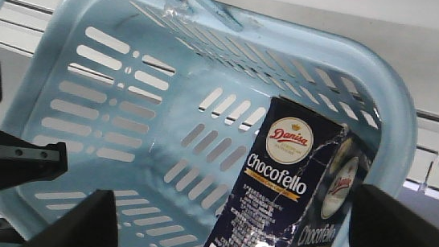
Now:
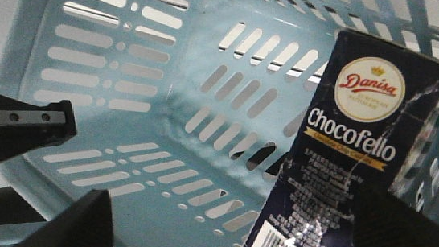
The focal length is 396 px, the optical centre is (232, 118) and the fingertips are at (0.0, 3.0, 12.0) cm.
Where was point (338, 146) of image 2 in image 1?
[266, 181]
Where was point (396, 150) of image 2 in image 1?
[306, 186]
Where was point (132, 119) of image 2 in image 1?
[117, 167]
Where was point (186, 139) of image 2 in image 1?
[164, 188]
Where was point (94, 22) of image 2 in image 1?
[92, 80]
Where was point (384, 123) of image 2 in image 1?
[298, 165]
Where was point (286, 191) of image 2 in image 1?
[229, 218]
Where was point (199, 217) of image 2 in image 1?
out of view
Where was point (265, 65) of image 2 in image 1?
[237, 125]
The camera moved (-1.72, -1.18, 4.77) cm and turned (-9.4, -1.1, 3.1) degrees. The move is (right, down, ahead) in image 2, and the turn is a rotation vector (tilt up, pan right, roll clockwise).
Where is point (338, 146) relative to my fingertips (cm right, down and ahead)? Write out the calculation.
Same point in image 1: (266, 181)
Lens distortion: small
Corrected for the turn = (266, 181) rotated by (9.4, 1.1, -3.1) degrees = (275, 113)
Shift in x = 275 − 338 = -63 px
Pixels from centre = 275 − 232 = 43 px
Depth = (focal length × move right − pixels from centre × move ahead) / shift = (396 × (-1.72) − 43 × 4.77) / (-63) = (-681.12 − 205.11) / (-63) = -886.23 / (-63) = 14.1 cm
Right of the camera = (x − centre x) × depth / focal length = (338 − 232) × 14.1 / 396 = 3.8 cm
Down from the camera = (y − centre y) × depth / focal length = (146 − 118) × 14.1 / 396 = 1.0 cm
From the fingertips = (right, down, depth) − fingertips = (3.8, 1.0, 14.1) − (0.0, 3.0, 12.0) = (3.8, -2.0, 2.1) cm
If I closed now, would that point be between the fingertips? no
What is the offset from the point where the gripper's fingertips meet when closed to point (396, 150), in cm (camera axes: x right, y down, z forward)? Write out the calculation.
Same point in image 1: (306, 186)
Lens distortion: small
Corrected for the turn = (306, 186) rotated by (9.4, 1.1, -3.1) degrees = (315, 116)
Shift in x = 315 − 396 = -81 px
Pixels from centre = 315 − 232 = 83 px
Depth = (focal length × move right − pixels from centre × move ahead) / shift = (396 × (-1.72) − 83 × 4.77) / (-81) = (-681.12 − 395.91) / (-81) = -1077.03 / (-81) = 13.3 cm
Right of the camera = (x − centre x) × depth / focal length = (396 − 232) × 13.3 / 396 = 5.5 cm
Down from the camera = (y − centre y) × depth / focal length = (150 − 118) × 13.3 / 396 = 1.1 cm
From the fingertips = (right, down, depth) − fingertips = (5.5, 1.1, 13.3) − (0.0, 3.0, 12.0) = (5.5, -1.9, 1.3) cm
If I closed now, would that point be between the fingertips? no
